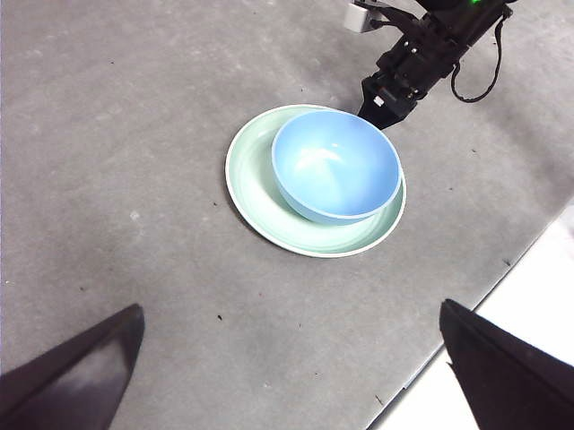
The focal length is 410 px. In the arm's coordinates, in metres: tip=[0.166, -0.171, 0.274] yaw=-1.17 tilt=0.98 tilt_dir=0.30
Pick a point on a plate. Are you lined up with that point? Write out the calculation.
Plate: pixel (250, 184)
Going straight down, the gripper lands: below the picture
Error right in the picture ≈ -0.016 m
Error up in the picture ≈ 0.234 m
Picture right, in the arm's axes = (cos(yaw), sin(yaw)) = (cos(-1.17), sin(-1.17)) = (0.390, -0.921)
Picture up, in the arm's axes = (-sin(yaw), cos(yaw)) = (0.921, 0.390)
Move = error right × picture right + error up × picture up = -0.016 × (0.390, -0.921) + 0.234 × (0.921, 0.390) = (0.209, 0.106) m
Goal = tip + move = (0.166, -0.171) + (0.209, 0.106) = (0.375, -0.065) m
Length of the move = √(0.209² + 0.106²) = 0.234 m
Lined up (within 0.02 m)? 0.234 ≥ 0.02, so no
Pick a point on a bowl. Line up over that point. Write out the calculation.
Bowl: pixel (336, 163)
Going straight down, the gripper lands: below the picture
Error right in the picture ≈ 0.082 m
Error up in the picture ≈ 0.276 m
Picture right, in the arm's axes = (cos(yaw), sin(yaw)) = (cos(-1.17), sin(-1.17)) = (0.390, -0.921)
Picture up, in the arm's axes = (-sin(yaw), cos(yaw)) = (0.921, 0.390)
Move = error right × picture right + error up × picture up = 0.082 × (0.390, -0.921) + 0.276 × (0.921, 0.390) = (0.286, 0.032) m
Goal = tip + move = (0.166, -0.171) + (0.286, 0.032) = (0.452, -0.139) m
Length of the move = √(0.286² + 0.032²) = 0.288 m
Lined up already (within 0.02 m)? 0.288 ≥ 0.02, so no
